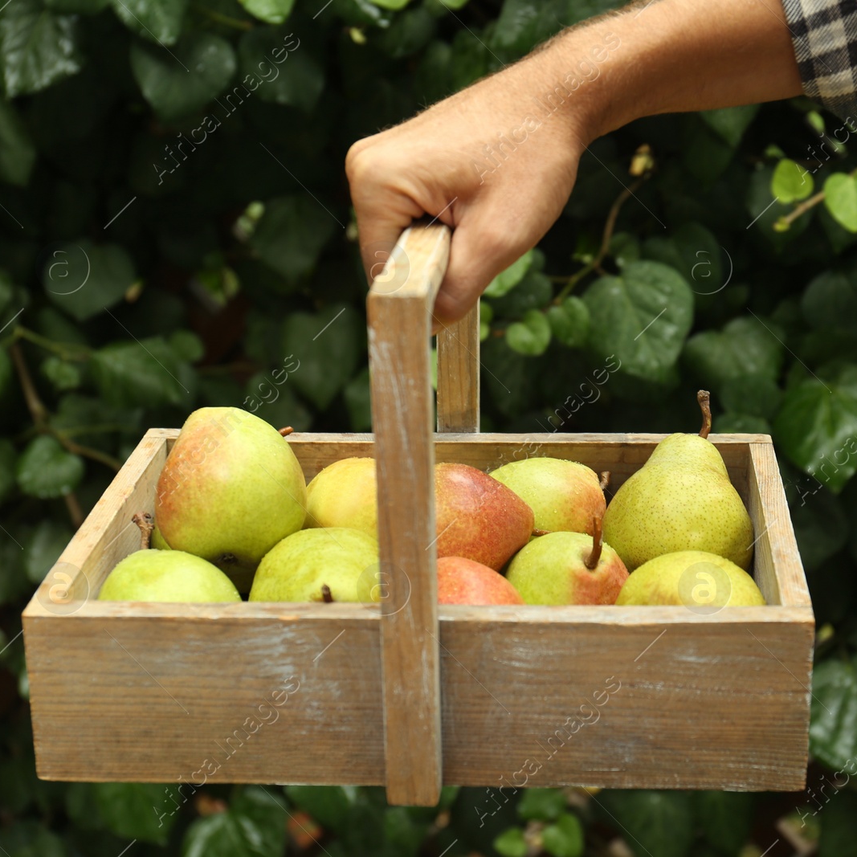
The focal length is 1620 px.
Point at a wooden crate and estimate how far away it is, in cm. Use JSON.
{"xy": [409, 668], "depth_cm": 62.4}
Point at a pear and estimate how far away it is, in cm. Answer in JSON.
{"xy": [681, 503], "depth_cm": 74.0}
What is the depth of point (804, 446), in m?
1.026
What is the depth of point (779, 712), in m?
0.653
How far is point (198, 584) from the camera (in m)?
0.682
